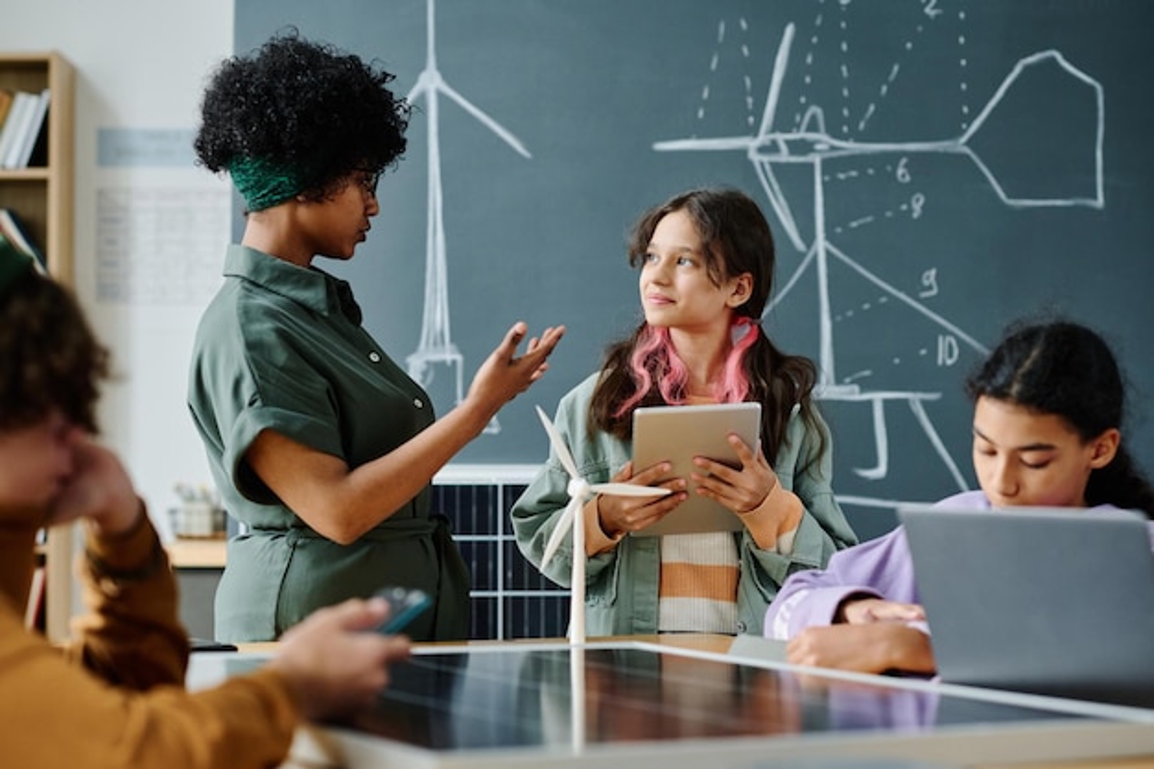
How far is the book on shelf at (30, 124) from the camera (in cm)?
450.0
